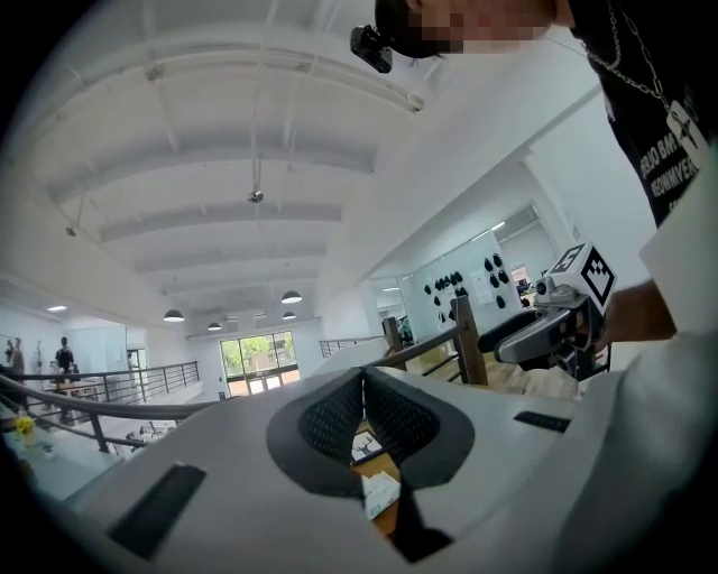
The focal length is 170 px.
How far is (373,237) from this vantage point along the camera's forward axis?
2643mm

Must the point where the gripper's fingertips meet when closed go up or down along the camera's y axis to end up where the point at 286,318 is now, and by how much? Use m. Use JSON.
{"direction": "down", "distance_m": 1.289}

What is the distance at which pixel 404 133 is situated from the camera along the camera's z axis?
1.699m

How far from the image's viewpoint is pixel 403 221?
2017 millimetres

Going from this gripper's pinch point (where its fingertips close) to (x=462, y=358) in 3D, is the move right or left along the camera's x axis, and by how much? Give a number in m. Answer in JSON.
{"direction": "right", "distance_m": 0.955}

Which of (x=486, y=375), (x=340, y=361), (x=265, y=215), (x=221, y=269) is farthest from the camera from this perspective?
(x=221, y=269)

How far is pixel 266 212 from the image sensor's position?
9.543 feet

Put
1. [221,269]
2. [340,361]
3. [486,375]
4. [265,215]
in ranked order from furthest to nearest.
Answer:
[221,269], [265,215], [340,361], [486,375]

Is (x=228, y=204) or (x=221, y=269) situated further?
(x=221, y=269)

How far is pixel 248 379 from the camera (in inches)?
215.61

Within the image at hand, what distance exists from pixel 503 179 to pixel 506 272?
6.326 ft

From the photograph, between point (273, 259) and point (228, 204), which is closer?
point (228, 204)

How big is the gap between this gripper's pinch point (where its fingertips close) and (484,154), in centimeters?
177.4

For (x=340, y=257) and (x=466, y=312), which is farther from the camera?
(x=340, y=257)

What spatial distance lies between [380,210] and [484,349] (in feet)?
8.159

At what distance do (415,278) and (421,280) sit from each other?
0.653 feet

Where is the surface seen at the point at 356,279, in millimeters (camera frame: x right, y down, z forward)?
(-65, -108, 3349)

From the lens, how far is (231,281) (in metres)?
4.459

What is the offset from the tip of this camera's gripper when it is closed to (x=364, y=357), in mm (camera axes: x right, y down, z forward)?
(61, 1041, 2334)

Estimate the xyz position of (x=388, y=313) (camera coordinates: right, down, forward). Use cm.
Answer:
(84.4, 81.7, 478.8)

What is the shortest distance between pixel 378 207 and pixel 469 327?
2.013 meters

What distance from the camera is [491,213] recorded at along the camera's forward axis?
205.7cm

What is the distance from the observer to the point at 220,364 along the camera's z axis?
534.6 centimetres

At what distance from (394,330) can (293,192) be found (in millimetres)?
2971

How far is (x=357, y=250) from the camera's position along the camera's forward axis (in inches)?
124.55

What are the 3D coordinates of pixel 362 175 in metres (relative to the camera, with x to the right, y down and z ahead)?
(0.055, -1.762, 2.430)

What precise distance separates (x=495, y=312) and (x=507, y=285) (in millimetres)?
568
